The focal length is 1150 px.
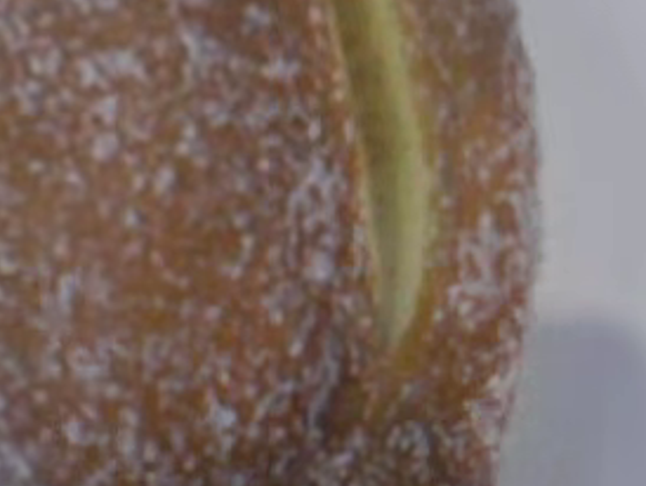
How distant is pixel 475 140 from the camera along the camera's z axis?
103 millimetres

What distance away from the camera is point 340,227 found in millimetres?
99

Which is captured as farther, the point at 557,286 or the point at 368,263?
the point at 557,286

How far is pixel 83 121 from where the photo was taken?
9.6cm

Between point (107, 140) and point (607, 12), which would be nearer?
point (107, 140)

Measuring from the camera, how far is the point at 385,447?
104mm

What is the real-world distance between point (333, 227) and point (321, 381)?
0.013 metres

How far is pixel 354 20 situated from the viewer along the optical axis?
0.100 metres

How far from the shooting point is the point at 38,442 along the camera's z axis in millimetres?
100

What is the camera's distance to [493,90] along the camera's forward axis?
104 millimetres

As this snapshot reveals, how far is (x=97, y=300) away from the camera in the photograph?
9.6cm

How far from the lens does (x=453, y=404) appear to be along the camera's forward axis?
10.4 cm

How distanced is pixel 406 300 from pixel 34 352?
0.032 metres

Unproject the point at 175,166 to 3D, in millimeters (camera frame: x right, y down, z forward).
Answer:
(-12, -6, 96)

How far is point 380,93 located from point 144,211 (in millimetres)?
22

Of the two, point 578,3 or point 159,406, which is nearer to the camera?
point 159,406

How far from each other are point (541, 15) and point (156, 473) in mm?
89

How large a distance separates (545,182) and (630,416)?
0.107ft

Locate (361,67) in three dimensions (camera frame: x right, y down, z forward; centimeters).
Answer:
(0.3, -1.5, 10.0)

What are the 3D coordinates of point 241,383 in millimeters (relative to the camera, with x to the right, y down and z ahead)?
(-7, 12, 97)
